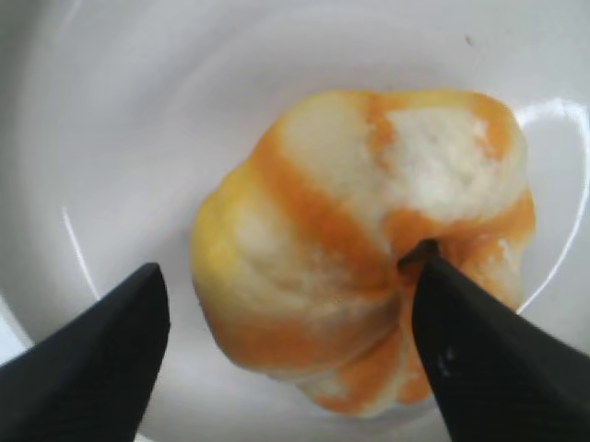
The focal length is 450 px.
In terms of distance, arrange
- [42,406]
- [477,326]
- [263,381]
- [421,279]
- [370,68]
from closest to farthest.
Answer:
[42,406]
[477,326]
[421,279]
[370,68]
[263,381]

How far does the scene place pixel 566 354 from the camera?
77 mm

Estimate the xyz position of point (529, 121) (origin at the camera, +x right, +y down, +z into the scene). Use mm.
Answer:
(72, -26, 141)

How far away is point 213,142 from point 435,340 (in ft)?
0.29

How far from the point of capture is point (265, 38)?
13.5cm

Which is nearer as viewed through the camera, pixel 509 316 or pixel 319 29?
pixel 509 316

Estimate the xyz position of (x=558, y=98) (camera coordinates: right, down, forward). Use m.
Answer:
(0.079, -0.032, 0.138)

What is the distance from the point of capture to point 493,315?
0.292 feet

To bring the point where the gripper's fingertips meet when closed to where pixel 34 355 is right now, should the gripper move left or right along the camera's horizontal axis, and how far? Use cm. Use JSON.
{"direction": "left", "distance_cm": 4.4}

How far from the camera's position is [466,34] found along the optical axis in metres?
0.13

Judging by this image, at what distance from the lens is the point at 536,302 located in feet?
0.54

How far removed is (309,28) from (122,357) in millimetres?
101

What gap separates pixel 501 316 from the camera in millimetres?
89

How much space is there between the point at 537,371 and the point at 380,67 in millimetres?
95

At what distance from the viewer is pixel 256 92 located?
0.462 feet

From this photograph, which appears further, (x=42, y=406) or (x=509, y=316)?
(x=509, y=316)

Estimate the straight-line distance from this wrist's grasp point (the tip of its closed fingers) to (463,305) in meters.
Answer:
0.04

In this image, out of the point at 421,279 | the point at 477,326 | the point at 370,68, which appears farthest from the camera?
the point at 370,68

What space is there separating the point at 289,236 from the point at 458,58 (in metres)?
0.08

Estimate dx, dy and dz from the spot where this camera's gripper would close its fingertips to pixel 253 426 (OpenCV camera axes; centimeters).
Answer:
(-1.5, 5.6, 4.5)

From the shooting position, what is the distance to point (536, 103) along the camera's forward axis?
13.9 cm

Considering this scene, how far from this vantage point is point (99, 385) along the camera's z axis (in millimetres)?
82

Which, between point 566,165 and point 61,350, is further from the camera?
point 566,165

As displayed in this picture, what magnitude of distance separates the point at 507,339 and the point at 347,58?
90mm

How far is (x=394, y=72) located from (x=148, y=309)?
96 mm

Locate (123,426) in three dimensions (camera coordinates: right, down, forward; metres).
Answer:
(-0.035, 0.045, 0.093)

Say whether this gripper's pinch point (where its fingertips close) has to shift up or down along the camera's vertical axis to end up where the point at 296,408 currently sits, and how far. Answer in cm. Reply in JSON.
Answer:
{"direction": "down", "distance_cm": 5.0}
